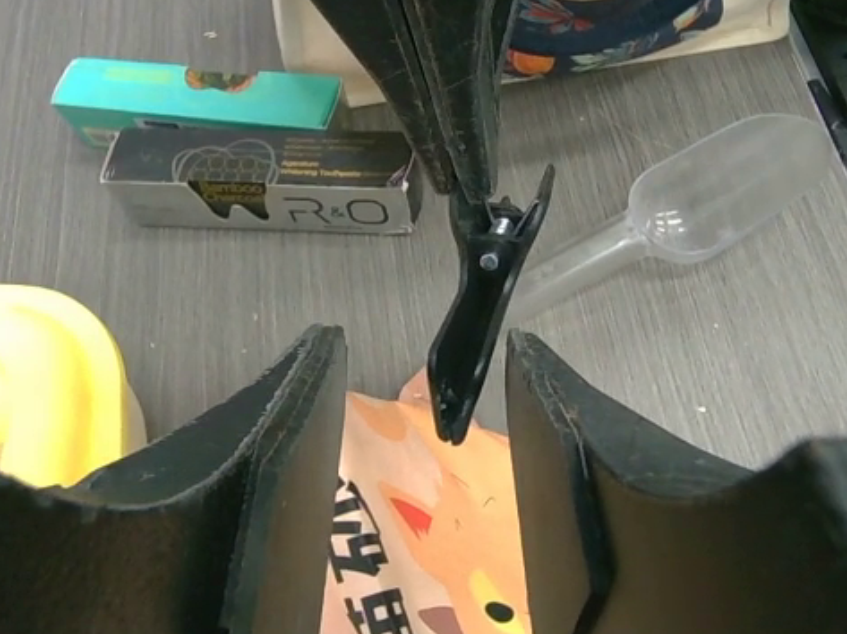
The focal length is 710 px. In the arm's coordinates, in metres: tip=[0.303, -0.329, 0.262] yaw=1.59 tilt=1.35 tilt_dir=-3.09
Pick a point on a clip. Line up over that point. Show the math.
Clip: at (477, 310)
Going straight down, the gripper lands at: (424, 346)
Error right in the picture ~ 0.012 m
Error up in the picture ~ 0.009 m
Picture right, in the arm's axes = (cos(yaw), sin(yaw)) = (cos(1.59), sin(1.59)) = (-0.019, 1.000)
Picture up, in the arm's axes = (-sin(yaw), cos(yaw)) = (-1.000, -0.019)
Move = error right * picture right + error up * picture up = 0.012 * (-0.019, 1.000) + 0.009 * (-1.000, -0.019) = (-0.009, 0.012) m
Goal = tip + move = (0.303, -0.329) + (-0.009, 0.012) = (0.294, -0.317) m
Distance to move = sqrt((-0.009)**2 + 0.012**2) = 0.015 m
Lined up to begin with (within 0.02 m)? 0.015 < 0.02, so yes
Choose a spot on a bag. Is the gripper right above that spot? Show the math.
Bag: at (421, 543)
Going straight down, the gripper lands at: (424, 346)
Error right in the picture ~ -0.015 m
Error up in the picture ~ -0.031 m
Picture right, in the arm's axes = (cos(yaw), sin(yaw)) = (cos(1.59), sin(1.59)) = (-0.019, 1.000)
Picture up, in the arm's axes = (-sin(yaw), cos(yaw)) = (-1.000, -0.019)
Move = error right * picture right + error up * picture up = -0.015 * (-0.019, 1.000) + (-0.031) * (-1.000, -0.019) = (0.031, -0.014) m
Goal = tip + move = (0.303, -0.329) + (0.031, -0.014) = (0.334, -0.343) m
Distance to move = sqrt(0.031**2 + (-0.014)**2) = 0.034 m
Lined up (within 0.02 m)? 0.034 >= 0.02, so no
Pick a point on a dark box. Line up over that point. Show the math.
Dark box: at (262, 179)
Going straight down, the gripper lands at: (424, 346)
Error right in the picture ~ -0.122 m
Error up in the picture ~ 0.173 m
Picture right, in the arm's axes = (cos(yaw), sin(yaw)) = (cos(1.59), sin(1.59)) = (-0.019, 1.000)
Picture up, in the arm's axes = (-sin(yaw), cos(yaw)) = (-1.000, -0.019)
Move = error right * picture right + error up * picture up = -0.122 * (-0.019, 1.000) + 0.173 * (-1.000, -0.019) = (-0.171, -0.125) m
Goal = tip + move = (0.303, -0.329) + (-0.171, -0.125) = (0.132, -0.454) m
Distance to move = sqrt((-0.171)**2 + (-0.125)**2) = 0.212 m
Lined up to begin with (within 0.02 m)? 0.212 >= 0.02, so no
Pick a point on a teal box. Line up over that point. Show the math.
Teal box: at (197, 95)
Going straight down, the gripper lands at: (424, 346)
Error right in the picture ~ -0.168 m
Error up in the picture ~ 0.237 m
Picture right, in the arm's axes = (cos(yaw), sin(yaw)) = (cos(1.59), sin(1.59)) = (-0.019, 1.000)
Picture up, in the arm's axes = (-sin(yaw), cos(yaw)) = (-1.000, -0.019)
Move = error right * picture right + error up * picture up = -0.168 * (-0.019, 1.000) + 0.237 * (-1.000, -0.019) = (-0.234, -0.173) m
Goal = tip + move = (0.303, -0.329) + (-0.234, -0.173) = (0.069, -0.502) m
Distance to move = sqrt((-0.234)**2 + (-0.173)**2) = 0.291 m
Lined up to begin with (within 0.02 m)? 0.291 >= 0.02, so no
